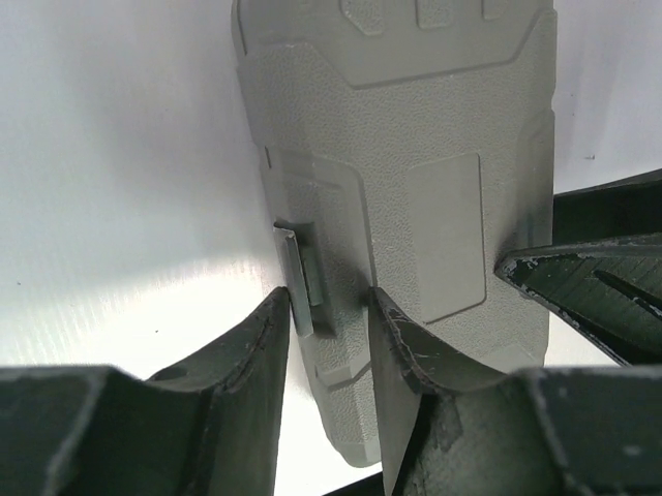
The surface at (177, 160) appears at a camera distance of 15.4 cm.
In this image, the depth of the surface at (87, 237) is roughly 15.0 cm.
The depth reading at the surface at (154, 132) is 14.9 cm.
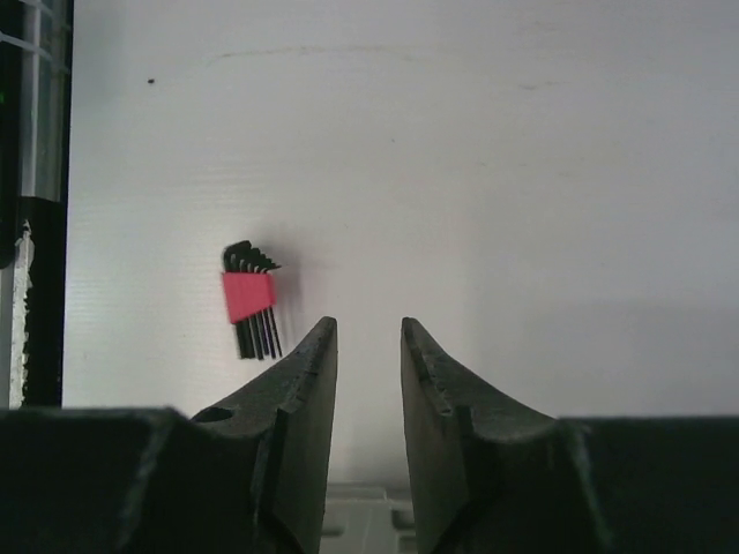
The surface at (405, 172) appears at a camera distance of 23.8 cm.
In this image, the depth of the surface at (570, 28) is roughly 23.2 cm.
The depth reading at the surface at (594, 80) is 22.9 cm.
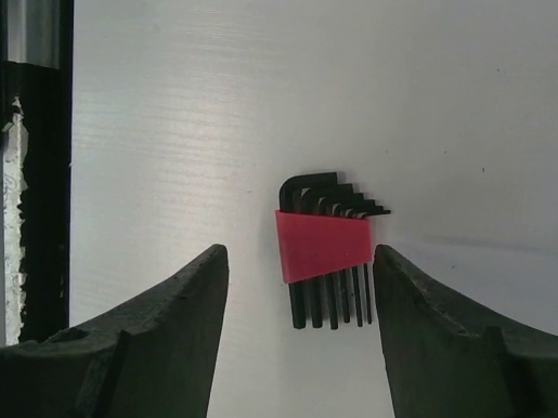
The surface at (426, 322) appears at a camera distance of 8.5 cm.
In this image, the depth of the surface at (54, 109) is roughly 18.5 cm.
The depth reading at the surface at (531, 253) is 14.9 cm.
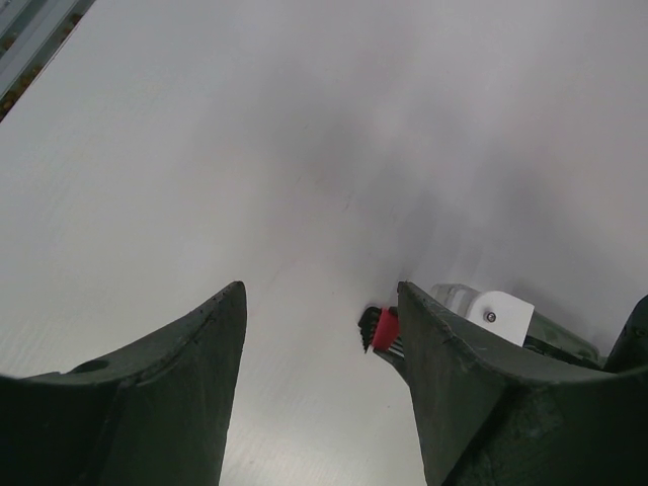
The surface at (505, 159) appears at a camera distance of 41.0 cm.
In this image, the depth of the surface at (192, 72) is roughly 31.2 cm.
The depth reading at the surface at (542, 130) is 42.8 cm.
